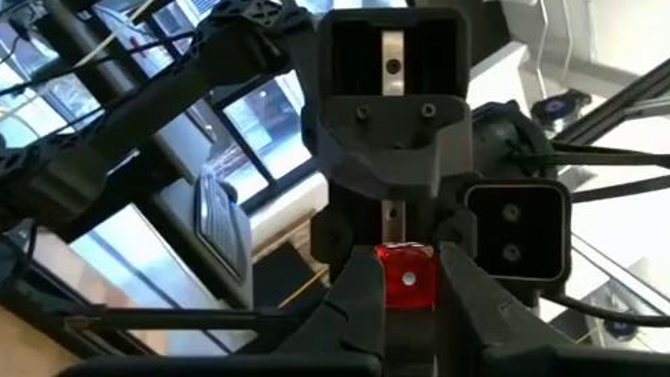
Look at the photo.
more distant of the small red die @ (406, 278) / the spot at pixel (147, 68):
the spot at pixel (147, 68)
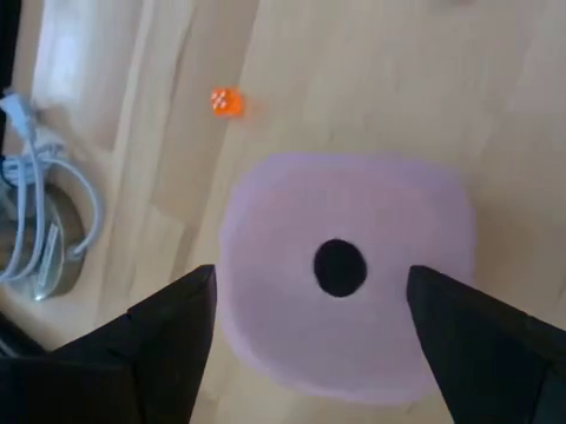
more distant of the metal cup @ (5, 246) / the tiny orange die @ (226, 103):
the metal cup
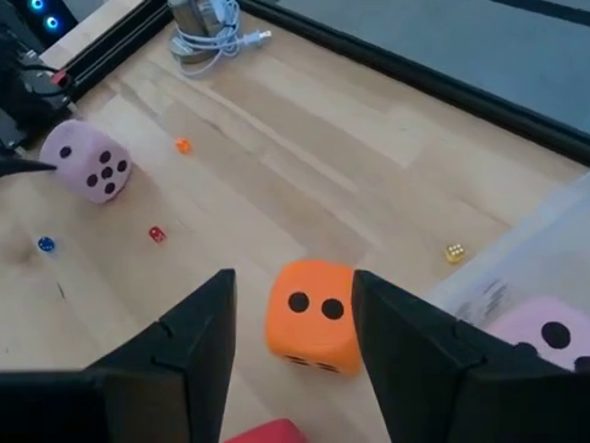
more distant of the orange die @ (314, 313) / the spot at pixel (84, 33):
the spot at pixel (84, 33)
